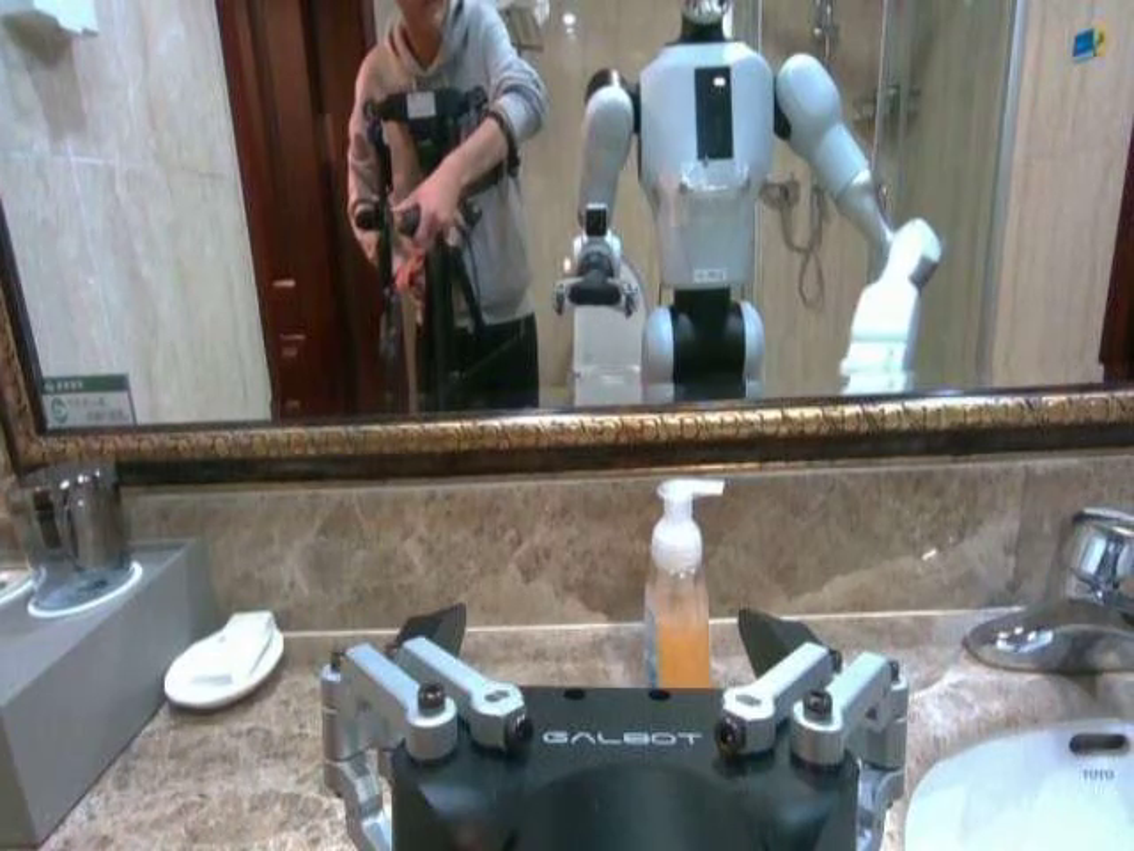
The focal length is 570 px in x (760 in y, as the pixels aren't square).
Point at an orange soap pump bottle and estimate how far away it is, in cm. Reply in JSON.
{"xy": [677, 612], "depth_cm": 38.6}
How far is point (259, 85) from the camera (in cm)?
139.4
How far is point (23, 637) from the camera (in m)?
0.391
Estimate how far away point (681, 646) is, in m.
0.384
